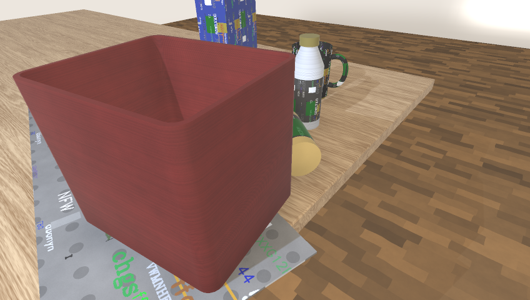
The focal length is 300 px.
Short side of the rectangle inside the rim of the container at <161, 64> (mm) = 156
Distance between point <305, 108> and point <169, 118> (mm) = 213
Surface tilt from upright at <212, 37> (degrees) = 0
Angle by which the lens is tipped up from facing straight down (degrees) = 56
